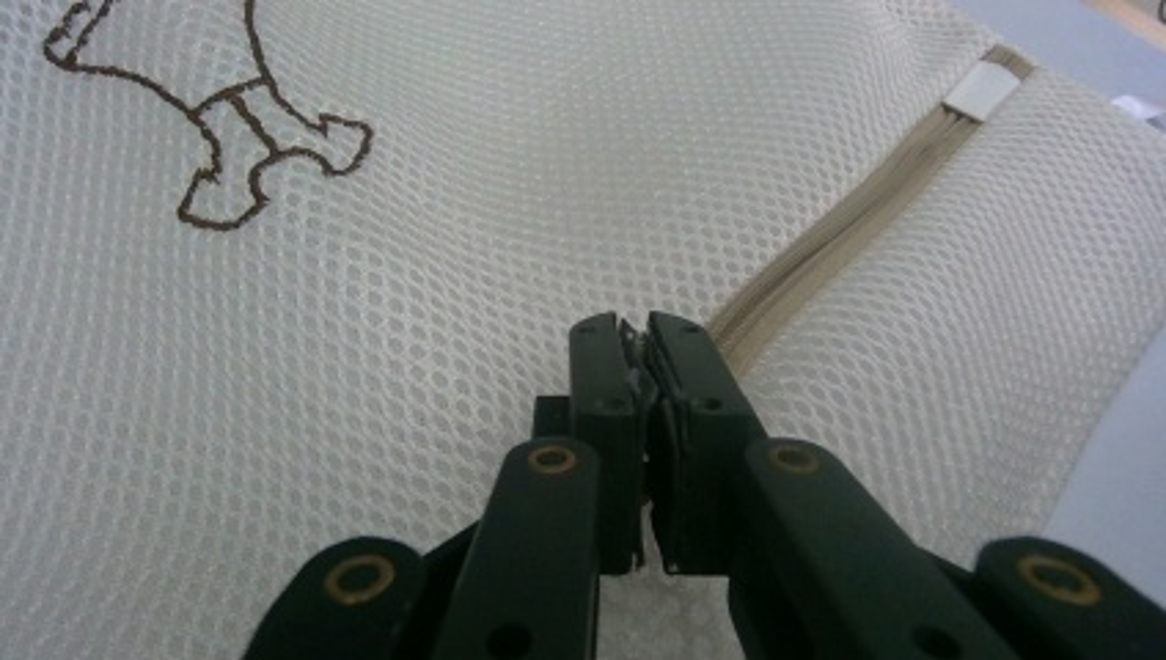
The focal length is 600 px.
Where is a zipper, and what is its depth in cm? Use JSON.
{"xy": [760, 309], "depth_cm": 12.8}
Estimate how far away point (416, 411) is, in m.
0.096
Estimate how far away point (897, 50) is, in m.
0.184
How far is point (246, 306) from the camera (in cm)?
12.0
